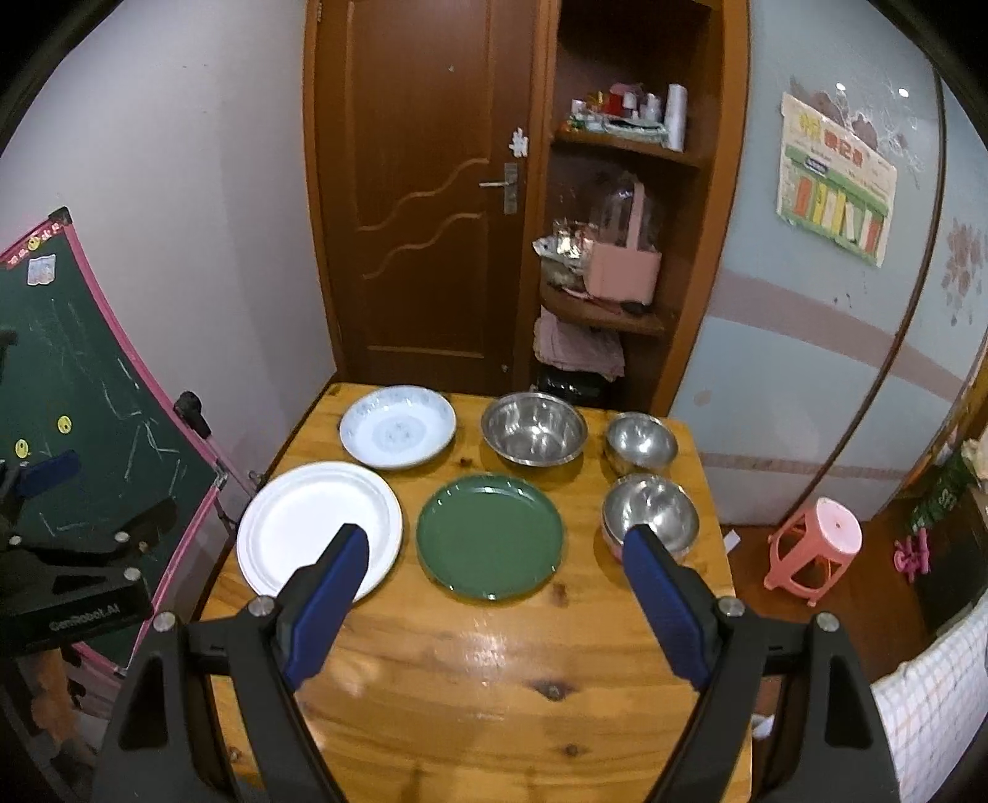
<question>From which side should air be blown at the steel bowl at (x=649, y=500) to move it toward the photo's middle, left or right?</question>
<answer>Right</answer>
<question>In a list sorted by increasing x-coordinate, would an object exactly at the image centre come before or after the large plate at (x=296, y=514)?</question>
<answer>After</answer>
